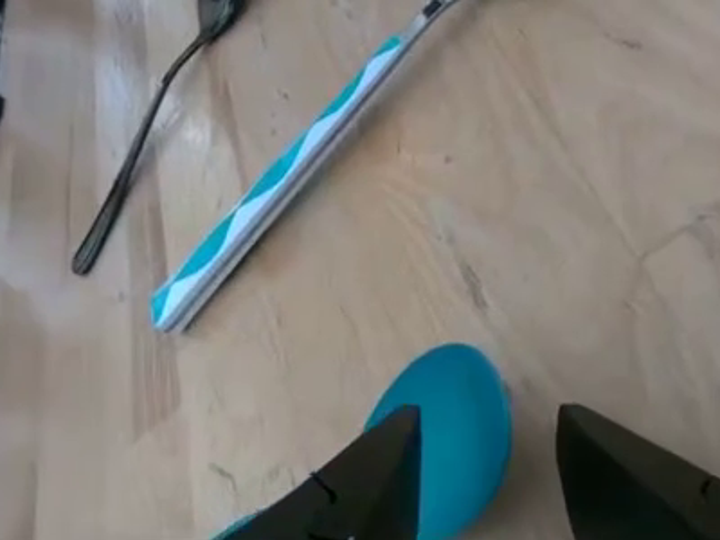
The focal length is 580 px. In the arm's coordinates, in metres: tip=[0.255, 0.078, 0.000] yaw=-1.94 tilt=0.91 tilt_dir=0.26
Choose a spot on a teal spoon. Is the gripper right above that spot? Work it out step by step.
Teal spoon: at (443, 447)
Where the gripper would land: (487, 423)
Error right in the image ≈ -0.010 m
Error up in the image ≈ -0.003 m
Image right, in the arm's axes = (cos(yaw), sin(yaw)) = (cos(-1.94), sin(-1.94)) = (-0.361, -0.933)
Image up, in the arm's axes = (-sin(yaw), cos(yaw)) = (0.933, -0.361)
Move = error right × image right + error up × image up = -0.010 × (-0.361, -0.933) + (-0.003) × (0.933, -0.361) = (0.001, 0.010) m
New position = tip + move = (0.255, 0.078) + (0.001, 0.010) = (0.256, 0.088) m
Length of the move = √(0.001² + 0.010²) = 0.010 m
Lined up (within 0.02 m)? 0.010 < 0.02, so yes
